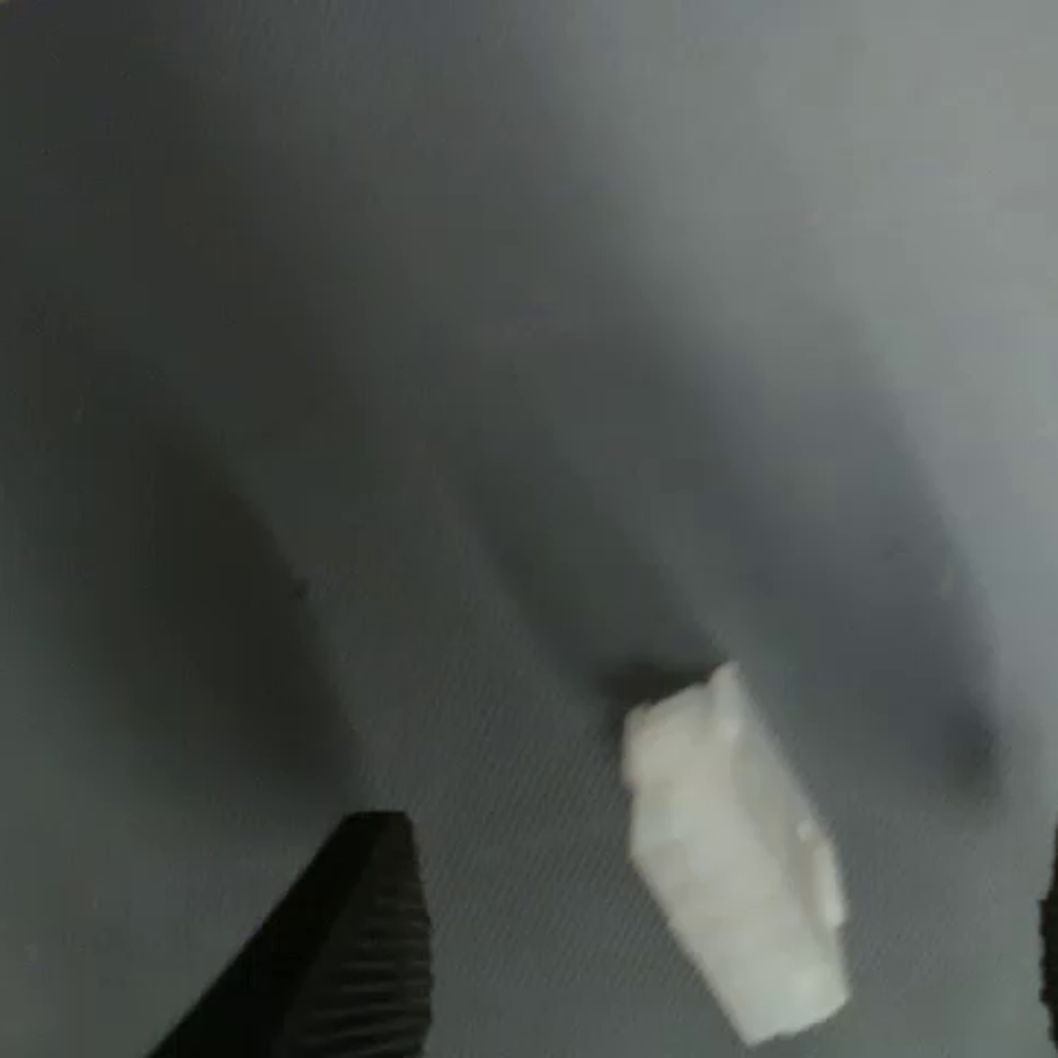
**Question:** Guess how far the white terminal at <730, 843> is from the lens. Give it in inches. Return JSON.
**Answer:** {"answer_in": 4.5}

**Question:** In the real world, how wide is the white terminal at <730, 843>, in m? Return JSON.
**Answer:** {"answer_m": 0.030}

